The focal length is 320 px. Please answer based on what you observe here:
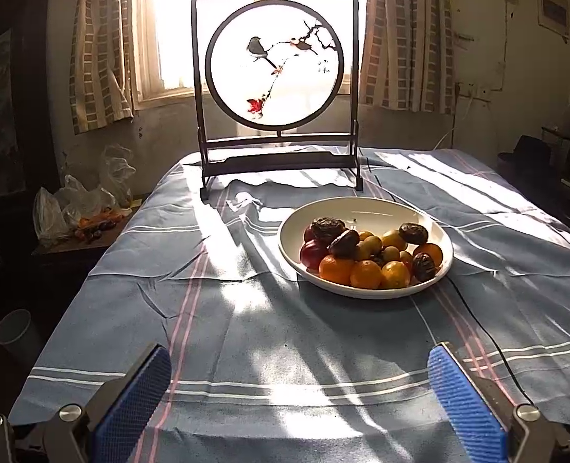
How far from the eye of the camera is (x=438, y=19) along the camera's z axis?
3.239ft

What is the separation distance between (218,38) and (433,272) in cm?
59.0

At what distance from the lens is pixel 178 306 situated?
37.9cm

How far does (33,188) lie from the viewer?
1.248m

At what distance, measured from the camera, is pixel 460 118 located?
4.260ft

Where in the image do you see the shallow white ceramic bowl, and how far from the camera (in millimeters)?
[303, 251], 417 millimeters

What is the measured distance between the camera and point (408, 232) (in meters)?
0.405

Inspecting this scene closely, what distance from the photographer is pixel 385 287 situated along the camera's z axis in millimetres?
350

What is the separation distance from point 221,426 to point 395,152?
910 mm

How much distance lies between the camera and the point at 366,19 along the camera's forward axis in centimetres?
103.0

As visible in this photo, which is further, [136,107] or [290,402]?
[136,107]

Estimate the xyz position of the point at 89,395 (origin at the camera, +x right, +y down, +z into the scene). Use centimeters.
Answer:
(-20.5, 16.3, 24.8)

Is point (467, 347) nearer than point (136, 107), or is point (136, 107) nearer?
point (467, 347)

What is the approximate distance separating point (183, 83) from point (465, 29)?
1.351m

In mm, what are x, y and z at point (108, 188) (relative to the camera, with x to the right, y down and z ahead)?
(-761, -199, 1209)

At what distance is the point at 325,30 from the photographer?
59.7 cm

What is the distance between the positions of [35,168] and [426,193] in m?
1.719

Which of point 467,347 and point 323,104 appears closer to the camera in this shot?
point 467,347
